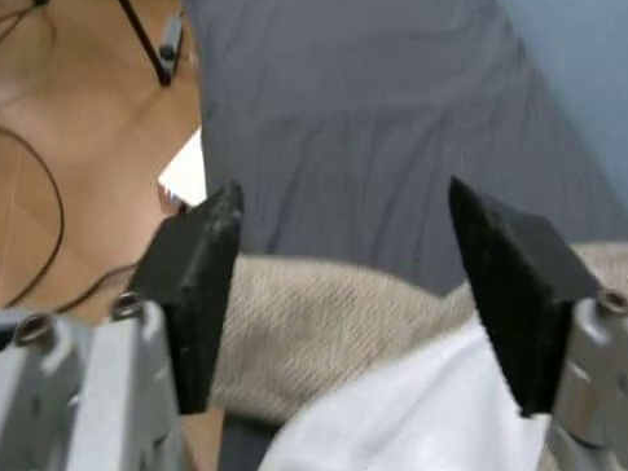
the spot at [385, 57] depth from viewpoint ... 58 centimetres
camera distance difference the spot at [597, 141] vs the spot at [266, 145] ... 16 centimetres
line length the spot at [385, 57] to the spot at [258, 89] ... 18 centimetres
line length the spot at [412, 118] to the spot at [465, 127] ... 8 centimetres
